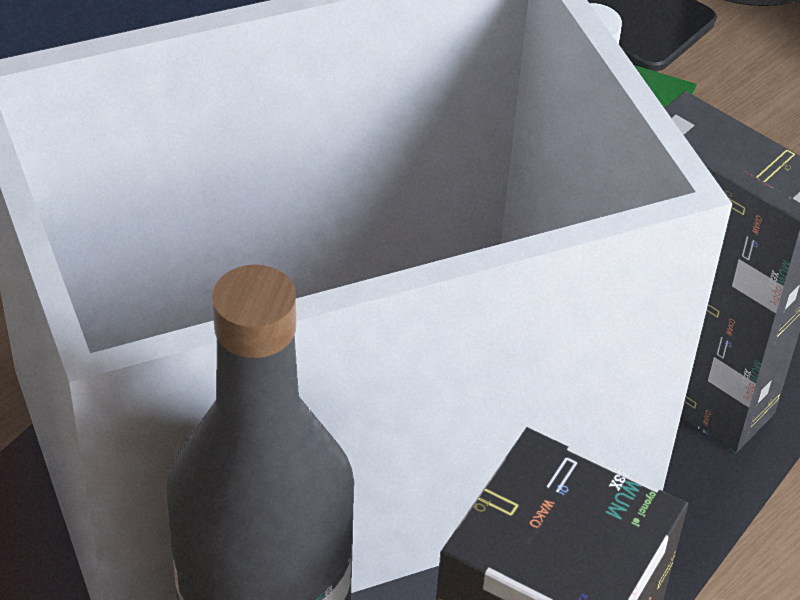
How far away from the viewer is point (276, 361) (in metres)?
0.667

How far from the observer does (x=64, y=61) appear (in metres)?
0.860

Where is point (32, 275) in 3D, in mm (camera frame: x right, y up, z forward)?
(-154, 10, 769)

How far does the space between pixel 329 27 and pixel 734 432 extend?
30.8 centimetres

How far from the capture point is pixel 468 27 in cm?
94.2

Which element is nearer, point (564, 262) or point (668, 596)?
point (564, 262)

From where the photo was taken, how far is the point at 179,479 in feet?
2.388

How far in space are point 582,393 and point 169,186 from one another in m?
0.239

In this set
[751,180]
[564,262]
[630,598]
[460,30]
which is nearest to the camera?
[630,598]

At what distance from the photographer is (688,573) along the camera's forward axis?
944 millimetres

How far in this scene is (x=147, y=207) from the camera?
0.948 meters

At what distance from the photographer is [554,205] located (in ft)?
3.225

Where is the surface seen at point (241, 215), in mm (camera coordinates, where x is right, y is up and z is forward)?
(-85, 45, 979)

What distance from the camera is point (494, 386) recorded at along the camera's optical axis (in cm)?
84.5

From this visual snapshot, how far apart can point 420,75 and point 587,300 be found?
19.0 cm

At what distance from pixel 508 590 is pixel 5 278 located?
0.351m

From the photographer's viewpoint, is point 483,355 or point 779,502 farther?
point 779,502

